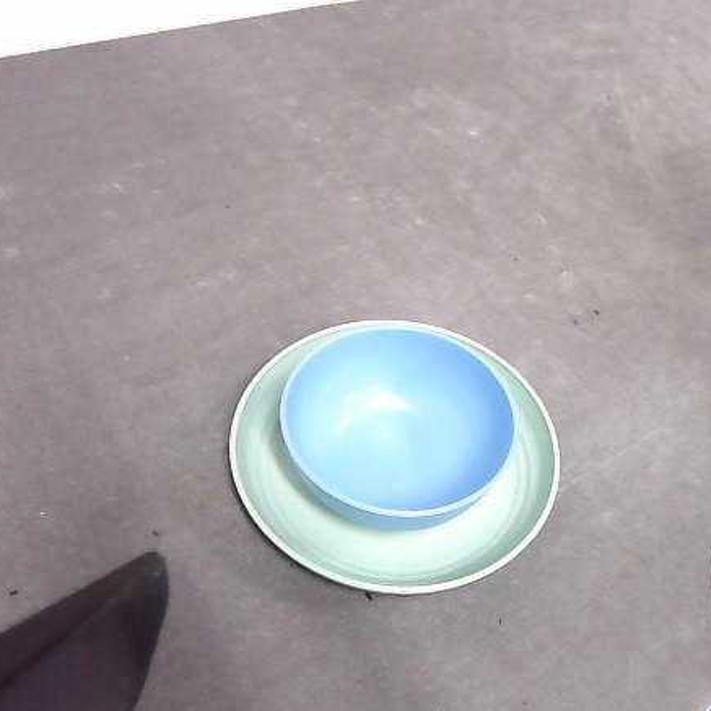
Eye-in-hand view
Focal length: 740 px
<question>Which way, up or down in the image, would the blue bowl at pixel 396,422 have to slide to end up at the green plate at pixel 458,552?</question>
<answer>down</answer>
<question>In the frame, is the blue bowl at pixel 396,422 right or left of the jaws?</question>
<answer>left</answer>
